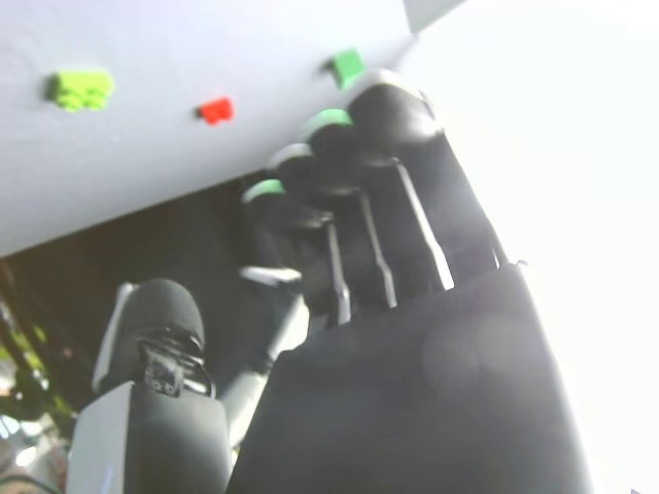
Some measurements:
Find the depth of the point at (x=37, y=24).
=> 183 mm.
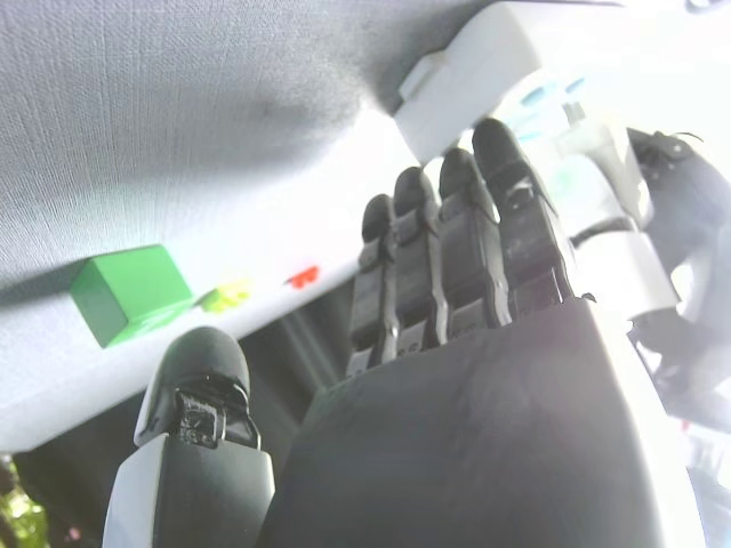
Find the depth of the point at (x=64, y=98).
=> 79 mm.
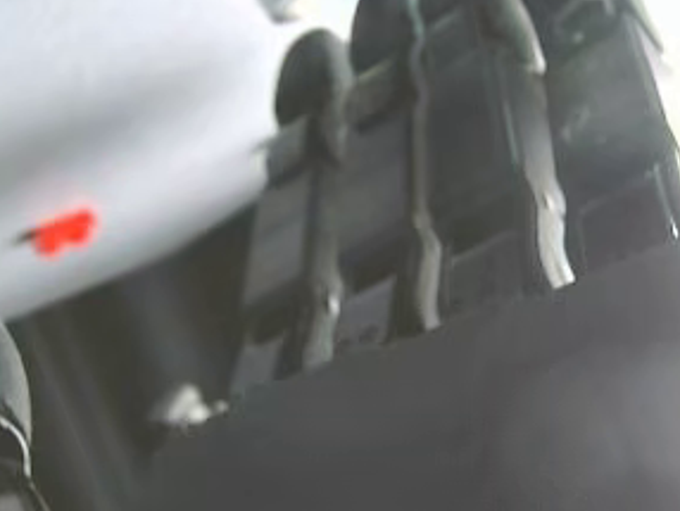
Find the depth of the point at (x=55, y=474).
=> 743 mm.
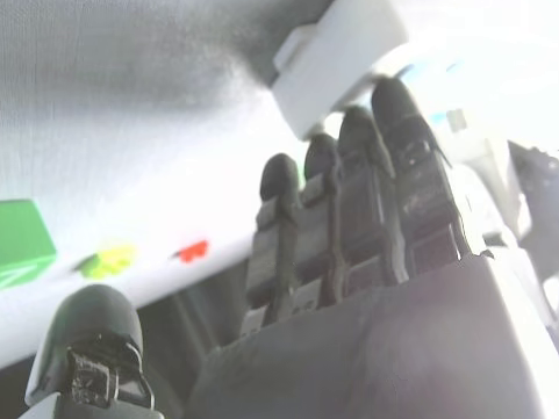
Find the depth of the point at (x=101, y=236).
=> 265 mm.
